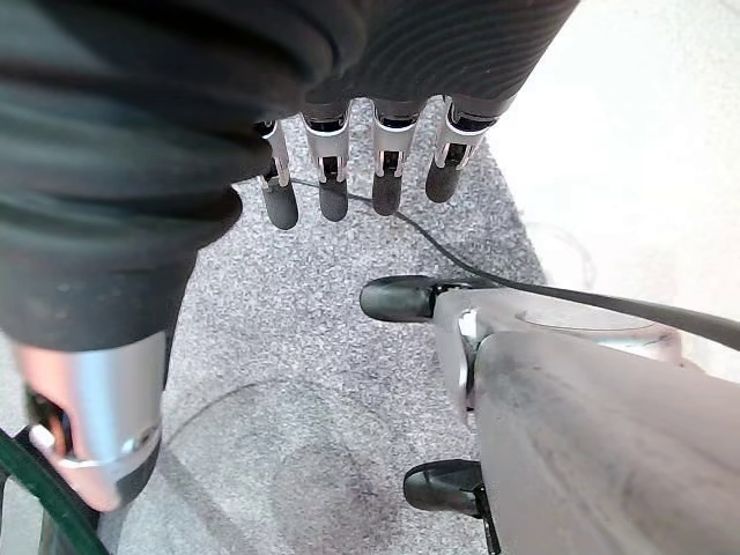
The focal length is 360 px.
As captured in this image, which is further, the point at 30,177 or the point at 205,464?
the point at 205,464

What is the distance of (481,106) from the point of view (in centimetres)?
9.4

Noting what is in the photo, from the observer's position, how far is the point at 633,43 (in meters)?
0.53

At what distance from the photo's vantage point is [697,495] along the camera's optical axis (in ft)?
0.21

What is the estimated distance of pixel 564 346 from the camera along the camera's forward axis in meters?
0.14

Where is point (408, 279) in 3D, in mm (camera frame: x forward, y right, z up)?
(558, 85, 26)

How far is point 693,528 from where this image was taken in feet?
0.20

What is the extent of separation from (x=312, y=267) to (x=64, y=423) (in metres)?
0.54

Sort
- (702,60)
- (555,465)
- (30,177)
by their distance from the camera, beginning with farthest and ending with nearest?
(702,60)
(555,465)
(30,177)

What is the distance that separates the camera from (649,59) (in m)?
0.53

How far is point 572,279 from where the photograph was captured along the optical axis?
0.56 meters

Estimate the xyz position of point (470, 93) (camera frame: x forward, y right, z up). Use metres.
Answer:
(0.084, 0.027, 0.047)

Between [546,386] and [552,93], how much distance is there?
1.901 feet

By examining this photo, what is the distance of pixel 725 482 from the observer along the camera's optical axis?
0.07 metres

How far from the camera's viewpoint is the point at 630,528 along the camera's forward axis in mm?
70

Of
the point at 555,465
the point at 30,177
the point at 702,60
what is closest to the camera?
the point at 30,177

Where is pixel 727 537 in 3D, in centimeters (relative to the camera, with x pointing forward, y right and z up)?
(5.7, 6.1, -3.9)

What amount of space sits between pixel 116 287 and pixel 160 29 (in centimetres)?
3.2

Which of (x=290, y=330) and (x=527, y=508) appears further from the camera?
(x=290, y=330)

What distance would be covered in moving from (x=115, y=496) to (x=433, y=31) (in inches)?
3.96

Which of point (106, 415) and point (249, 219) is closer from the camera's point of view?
point (106, 415)

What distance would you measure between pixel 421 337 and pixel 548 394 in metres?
0.47

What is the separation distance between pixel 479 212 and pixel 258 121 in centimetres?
54.5
